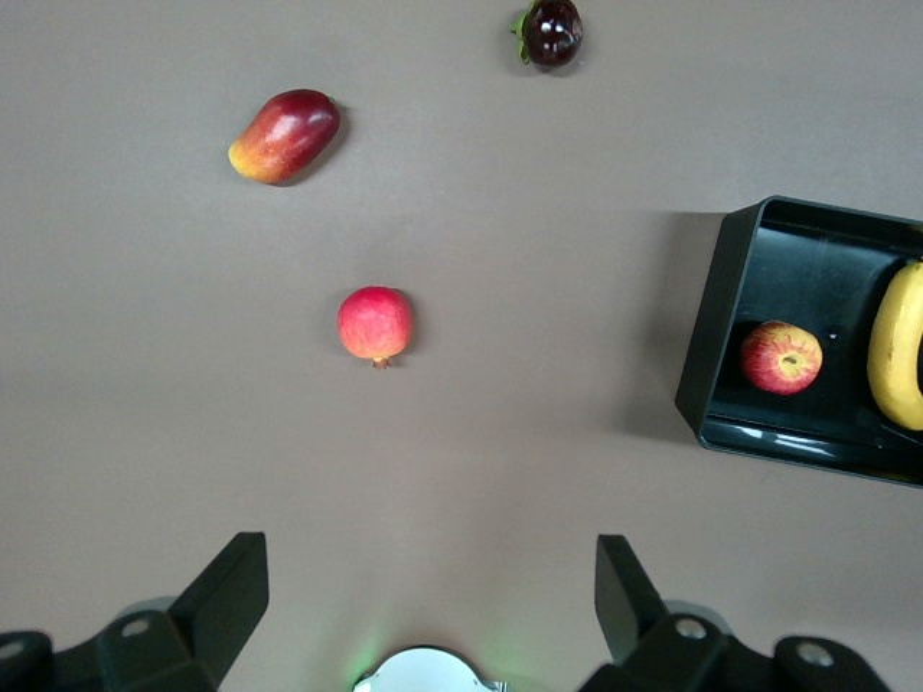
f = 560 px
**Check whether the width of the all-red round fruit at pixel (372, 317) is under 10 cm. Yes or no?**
Yes

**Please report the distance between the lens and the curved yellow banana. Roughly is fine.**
From the lens, the curved yellow banana is about 57 cm away.

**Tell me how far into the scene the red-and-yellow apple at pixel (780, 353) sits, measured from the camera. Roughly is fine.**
Looking through the camera, the red-and-yellow apple at pixel (780, 353) is about 55 cm away.

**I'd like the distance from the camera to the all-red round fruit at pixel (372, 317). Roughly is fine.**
Seen from the camera, the all-red round fruit at pixel (372, 317) lies at a depth of 56 cm.

